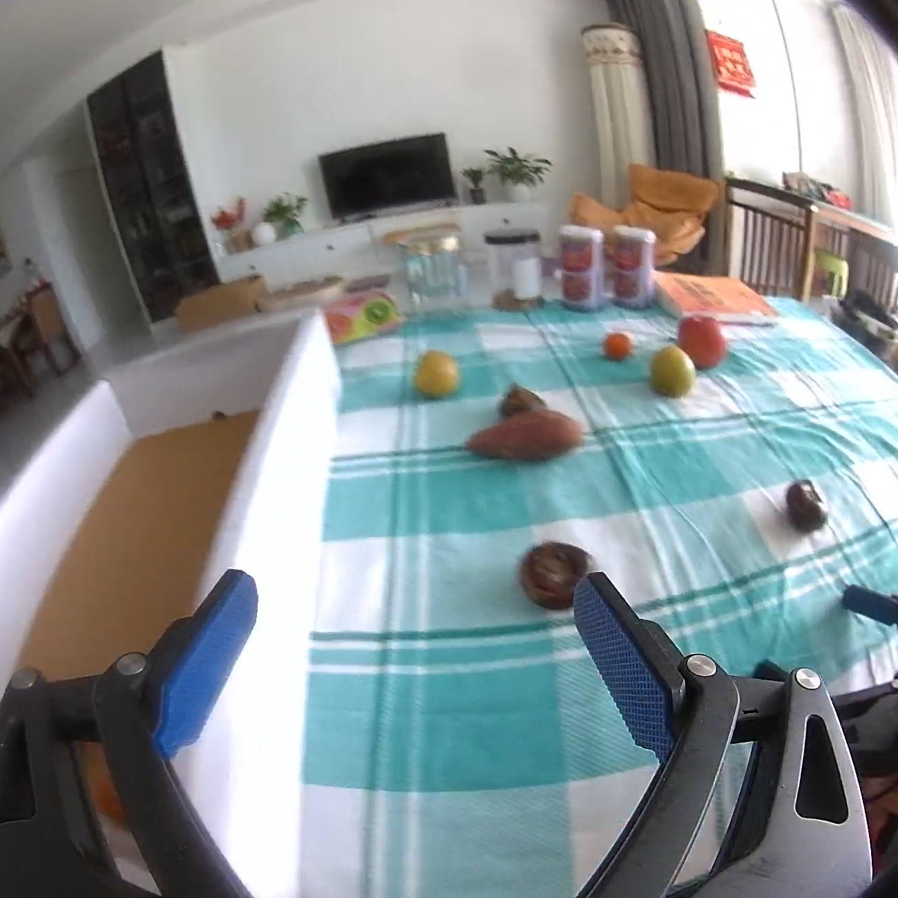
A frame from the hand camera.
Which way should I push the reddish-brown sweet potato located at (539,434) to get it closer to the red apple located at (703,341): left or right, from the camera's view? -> right
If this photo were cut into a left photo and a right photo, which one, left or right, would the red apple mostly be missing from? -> left
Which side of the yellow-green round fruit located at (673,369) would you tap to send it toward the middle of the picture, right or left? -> right
